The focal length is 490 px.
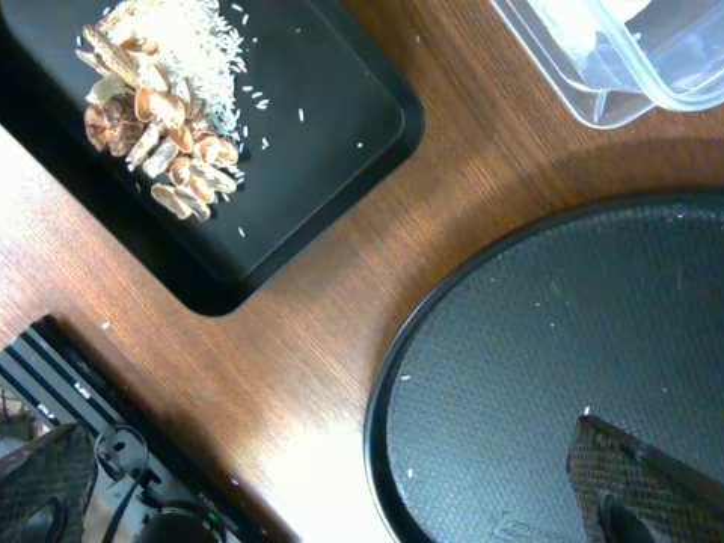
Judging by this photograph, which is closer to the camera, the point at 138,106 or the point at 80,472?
the point at 80,472

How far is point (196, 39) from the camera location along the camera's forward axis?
11.35 inches

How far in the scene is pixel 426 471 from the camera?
37.6cm

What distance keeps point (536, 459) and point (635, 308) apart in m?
0.132

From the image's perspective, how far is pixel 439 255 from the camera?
0.326m

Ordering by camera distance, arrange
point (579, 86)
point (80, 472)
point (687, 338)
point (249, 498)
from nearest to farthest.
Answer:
point (80, 472) → point (579, 86) → point (687, 338) → point (249, 498)

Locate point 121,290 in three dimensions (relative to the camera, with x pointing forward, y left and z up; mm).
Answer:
(349, 176, -14)

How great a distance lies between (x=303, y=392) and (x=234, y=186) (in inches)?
6.29

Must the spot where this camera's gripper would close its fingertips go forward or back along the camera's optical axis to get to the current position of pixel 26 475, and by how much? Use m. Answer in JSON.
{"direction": "back", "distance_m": 0.023}

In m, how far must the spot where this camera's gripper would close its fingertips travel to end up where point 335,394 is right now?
0.276

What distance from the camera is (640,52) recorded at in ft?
0.640

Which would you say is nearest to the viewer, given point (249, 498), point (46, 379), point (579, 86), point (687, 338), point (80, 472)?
point (80, 472)

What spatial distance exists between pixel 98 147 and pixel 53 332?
6.05 inches

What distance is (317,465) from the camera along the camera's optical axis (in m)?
0.386

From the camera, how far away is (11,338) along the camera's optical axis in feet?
1.208

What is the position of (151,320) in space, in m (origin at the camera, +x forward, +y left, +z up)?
(0.355, 0.156, -0.036)

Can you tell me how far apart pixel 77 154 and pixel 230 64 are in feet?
0.393

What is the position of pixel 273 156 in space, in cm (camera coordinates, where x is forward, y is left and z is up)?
(31.1, 5.7, 7.4)

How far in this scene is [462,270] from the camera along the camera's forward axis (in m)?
0.317

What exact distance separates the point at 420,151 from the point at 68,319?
28.7 cm

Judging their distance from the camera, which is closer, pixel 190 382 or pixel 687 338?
pixel 687 338

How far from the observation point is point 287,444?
0.381 m

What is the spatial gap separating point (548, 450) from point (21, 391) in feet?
1.300

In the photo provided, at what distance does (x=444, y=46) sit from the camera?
286 millimetres

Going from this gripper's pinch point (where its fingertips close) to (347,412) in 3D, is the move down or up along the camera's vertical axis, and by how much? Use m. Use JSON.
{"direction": "down", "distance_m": 0.072}

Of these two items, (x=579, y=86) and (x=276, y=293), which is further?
(x=276, y=293)

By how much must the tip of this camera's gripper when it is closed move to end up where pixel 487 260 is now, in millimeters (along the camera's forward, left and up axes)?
(222, -86, 41)
